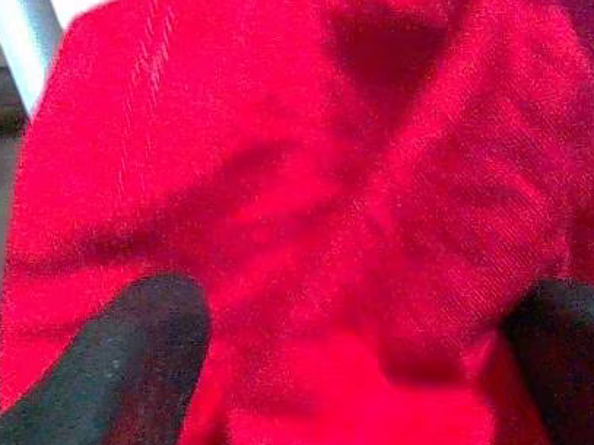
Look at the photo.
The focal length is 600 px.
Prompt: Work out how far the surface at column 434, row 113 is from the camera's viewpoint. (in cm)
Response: That's 9.4 centimetres.

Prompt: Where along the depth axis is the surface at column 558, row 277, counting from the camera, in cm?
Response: 9.2 centimetres, roughly.

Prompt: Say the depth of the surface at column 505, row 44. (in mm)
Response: 93 millimetres from the camera.

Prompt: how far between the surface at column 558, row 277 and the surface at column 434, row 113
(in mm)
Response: That's roughly 33 millimetres.

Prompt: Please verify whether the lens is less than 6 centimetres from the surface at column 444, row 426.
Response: no

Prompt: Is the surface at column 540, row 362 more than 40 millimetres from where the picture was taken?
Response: yes

